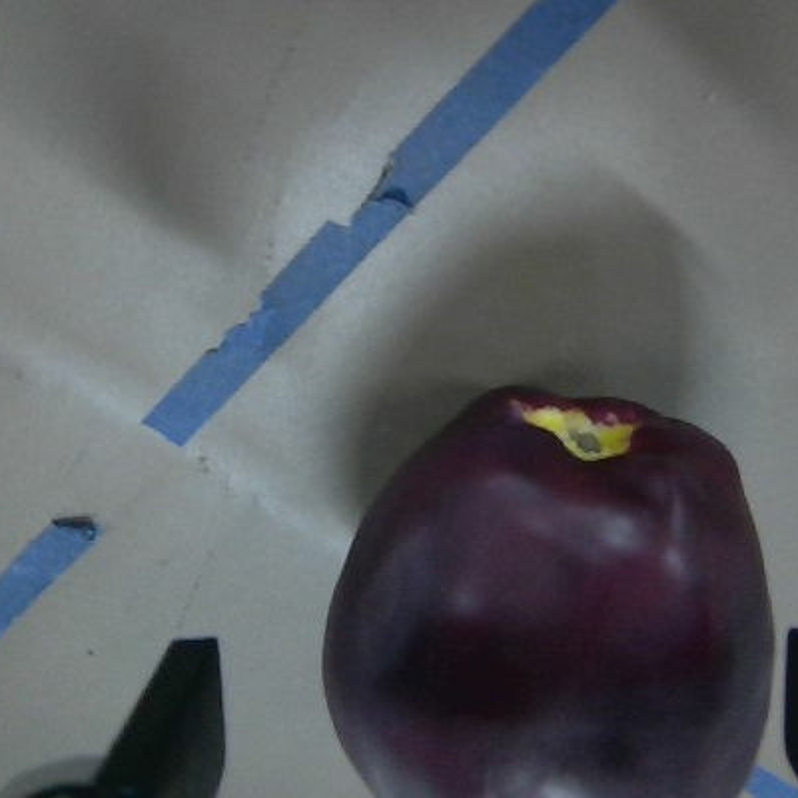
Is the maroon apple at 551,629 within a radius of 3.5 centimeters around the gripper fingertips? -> yes
